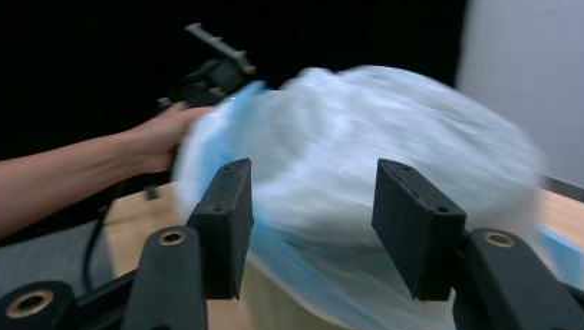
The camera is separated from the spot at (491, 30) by 1.59 m.
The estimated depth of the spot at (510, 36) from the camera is 1.54 m.
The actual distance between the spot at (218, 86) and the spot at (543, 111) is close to 1.76 m.
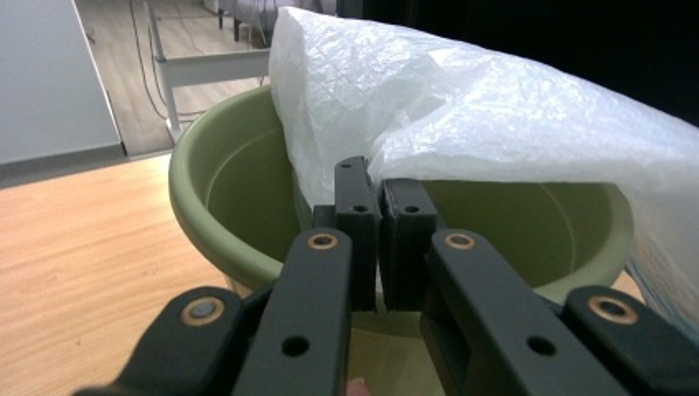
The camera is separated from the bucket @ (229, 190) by 0.21 m.
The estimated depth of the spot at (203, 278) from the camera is 0.35 m.
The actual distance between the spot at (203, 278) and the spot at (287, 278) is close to 0.32 m.
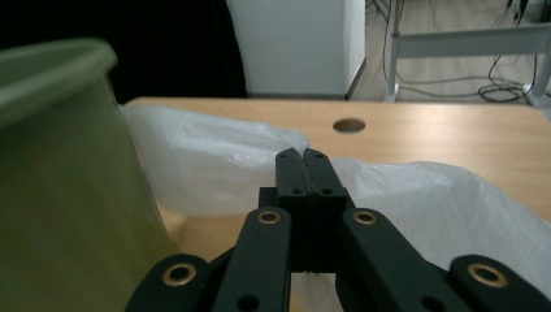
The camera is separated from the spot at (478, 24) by 2.80 m.
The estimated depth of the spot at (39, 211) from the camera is 0.14 m.
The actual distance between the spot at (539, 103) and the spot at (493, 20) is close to 1.90 m.
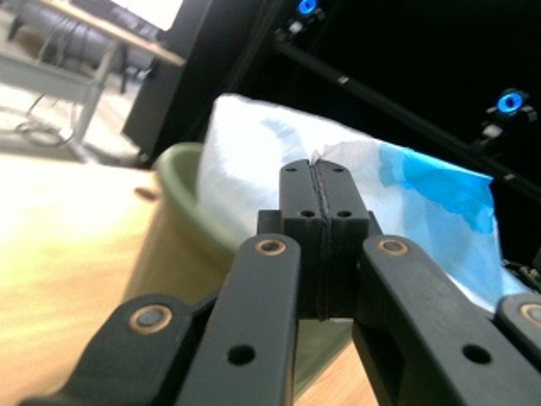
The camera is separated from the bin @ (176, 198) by 0.22 m.
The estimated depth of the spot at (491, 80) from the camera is 1.19 m.
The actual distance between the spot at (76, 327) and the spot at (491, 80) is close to 1.35 m.
